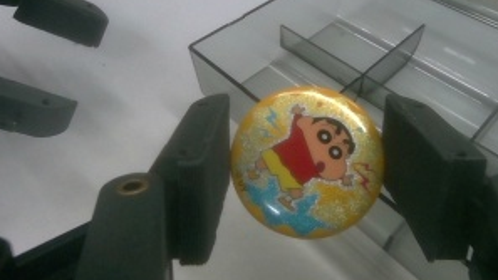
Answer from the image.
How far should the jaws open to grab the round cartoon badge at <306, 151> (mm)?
Probably around 35 mm.
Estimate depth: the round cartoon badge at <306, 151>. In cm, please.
Close to 8.5 cm.
